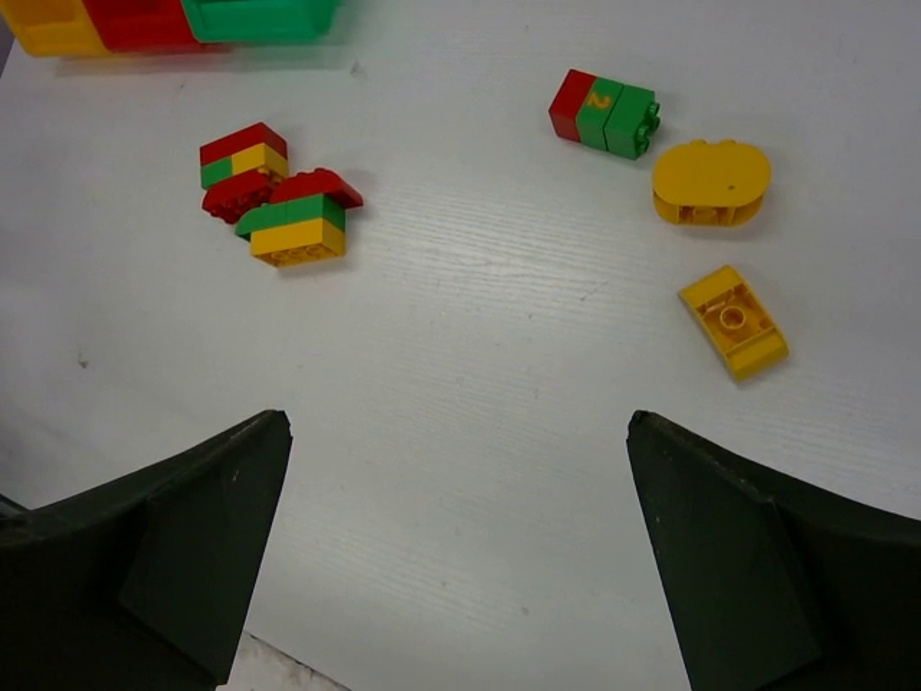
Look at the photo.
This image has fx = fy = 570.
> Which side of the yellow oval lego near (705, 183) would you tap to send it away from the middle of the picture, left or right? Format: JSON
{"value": "left"}
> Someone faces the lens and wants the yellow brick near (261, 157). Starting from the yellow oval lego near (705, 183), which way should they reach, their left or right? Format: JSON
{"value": "right"}
